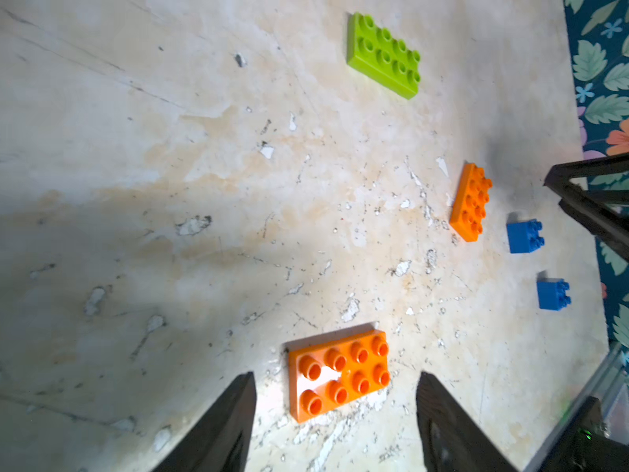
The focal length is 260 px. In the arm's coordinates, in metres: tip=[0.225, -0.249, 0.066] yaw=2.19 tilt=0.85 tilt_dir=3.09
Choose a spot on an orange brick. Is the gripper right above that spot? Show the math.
Orange brick: at (338, 371)
Going straight down, the gripper lands at: (280, 354)
Gap right in the picture ≈ 0.027 m
Gap up in the picture ≈ -0.008 m
Picture right, in the arm's axes = (cos(yaw), sin(yaw)) = (cos(2.19), sin(2.19)) = (-0.580, 0.814)
Picture up, in the arm's axes = (-sin(yaw), cos(yaw)) = (-0.814, -0.580)
Move = gap right × picture right + gap up × picture up = 0.027 × (-0.580, 0.814) + (-0.008) × (-0.814, -0.580) = (-0.009, 0.027) m
New position = tip + move = (0.225, -0.249) + (-0.009, 0.027) = (0.216, -0.222) m
Distance to move = √((-0.009)² + 0.027²) = 0.028 m
Lined up (within 0.02 m)? 0.028 ≥ 0.02, so no
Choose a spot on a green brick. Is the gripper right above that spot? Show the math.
Green brick: at (380, 56)
Going straight down, the gripper lands at: (280, 354)
Gap right in the picture ≈ 0.059 m
Gap up in the picture ≈ 0.180 m
Picture right, in the arm's axes = (cos(yaw), sin(yaw)) = (cos(2.19), sin(2.19)) = (-0.580, 0.814)
Picture up, in the arm's axes = (-sin(yaw), cos(yaw)) = (-0.814, -0.580)
Move = gap right × picture right + gap up × picture up = 0.059 × (-0.580, 0.814) + 0.180 × (-0.814, -0.580) = (-0.181, -0.056) m
New position = tip + move = (0.225, -0.249) + (-0.181, -0.056) = (0.044, -0.305) m
Distance to move = √((-0.181)² + (-0.056)²) = 0.189 m
Lined up (within 0.02 m)? 0.189 ≥ 0.02, so no
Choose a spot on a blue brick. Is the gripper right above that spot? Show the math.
Blue brick: at (524, 238)
Going straight down, the gripper lands at: (280, 354)
Gap right in the picture ≈ 0.274 m
Gap up in the picture ≈ 0.078 m
Picture right, in the arm's axes = (cos(yaw), sin(yaw)) = (cos(2.19), sin(2.19)) = (-0.580, 0.814)
Picture up, in the arm's axes = (-sin(yaw), cos(yaw)) = (-0.814, -0.580)
Move = gap right × picture right + gap up × picture up = 0.274 × (-0.580, 0.814) + 0.078 × (-0.814, -0.580) = (-0.222, 0.178) m
New position = tip + move = (0.225, -0.249) + (-0.222, 0.178) = (0.003, -0.071) m
Distance to move = √((-0.222)² + 0.178²) = 0.285 m
Lined up (within 0.02 m)? 0.285 ≥ 0.02, so no
